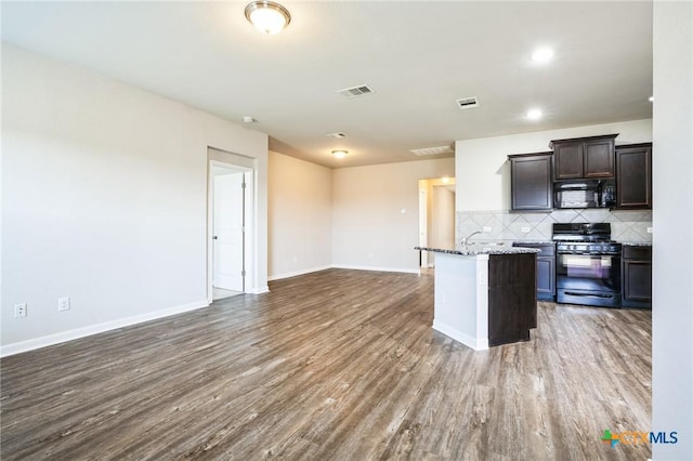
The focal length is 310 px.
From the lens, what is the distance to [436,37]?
2826 millimetres

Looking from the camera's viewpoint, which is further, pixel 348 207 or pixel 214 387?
pixel 348 207

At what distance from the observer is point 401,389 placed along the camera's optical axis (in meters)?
2.33

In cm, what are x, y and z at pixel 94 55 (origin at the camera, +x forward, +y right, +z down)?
(313, -251, -174)

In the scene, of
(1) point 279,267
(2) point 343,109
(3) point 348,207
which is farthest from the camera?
(3) point 348,207

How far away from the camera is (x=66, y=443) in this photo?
176cm

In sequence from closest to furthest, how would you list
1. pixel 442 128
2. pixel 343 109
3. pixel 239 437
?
pixel 239 437, pixel 343 109, pixel 442 128

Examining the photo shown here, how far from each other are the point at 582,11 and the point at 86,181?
4.96m

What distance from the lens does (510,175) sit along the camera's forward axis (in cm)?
562

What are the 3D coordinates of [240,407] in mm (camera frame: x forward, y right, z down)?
(2096, -704, 1180)

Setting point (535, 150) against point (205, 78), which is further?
point (535, 150)

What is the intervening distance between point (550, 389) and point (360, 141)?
5.11 m

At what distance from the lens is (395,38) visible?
2844 mm

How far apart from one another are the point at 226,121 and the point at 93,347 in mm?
3544

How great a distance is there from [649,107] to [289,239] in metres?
6.78

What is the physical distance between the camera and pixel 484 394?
2252 mm

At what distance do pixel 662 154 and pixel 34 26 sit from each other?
4475 millimetres

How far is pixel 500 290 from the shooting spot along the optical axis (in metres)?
3.17

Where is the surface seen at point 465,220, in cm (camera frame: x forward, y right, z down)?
(613, 231, -20)

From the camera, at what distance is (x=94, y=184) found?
3.52 m

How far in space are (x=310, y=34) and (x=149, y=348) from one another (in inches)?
131

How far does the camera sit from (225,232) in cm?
595
